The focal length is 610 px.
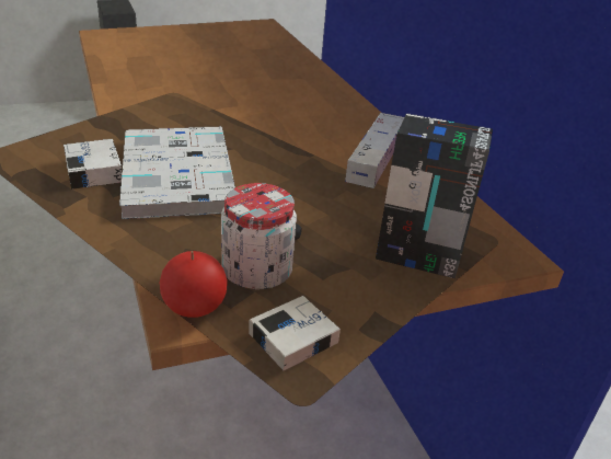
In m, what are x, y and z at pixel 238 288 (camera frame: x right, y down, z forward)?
(-0.079, 0.069, 0.706)

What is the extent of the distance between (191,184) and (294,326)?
12.23 inches

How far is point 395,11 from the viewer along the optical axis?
4.435ft

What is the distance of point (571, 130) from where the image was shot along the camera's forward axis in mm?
946

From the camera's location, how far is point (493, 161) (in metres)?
1.12

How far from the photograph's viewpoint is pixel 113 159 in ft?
2.88

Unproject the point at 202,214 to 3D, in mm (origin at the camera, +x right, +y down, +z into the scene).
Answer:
(-142, -21, 827)

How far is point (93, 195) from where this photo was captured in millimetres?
848

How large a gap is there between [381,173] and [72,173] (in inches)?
18.15

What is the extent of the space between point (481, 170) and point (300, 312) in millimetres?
246

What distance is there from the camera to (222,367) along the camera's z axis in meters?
1.70

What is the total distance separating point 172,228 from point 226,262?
0.13 m

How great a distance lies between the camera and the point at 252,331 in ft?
2.09

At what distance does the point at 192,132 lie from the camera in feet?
3.24

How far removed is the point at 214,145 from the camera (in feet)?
3.13

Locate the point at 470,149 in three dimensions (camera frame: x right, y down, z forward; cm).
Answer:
(17.3, -8.5, 66.1)
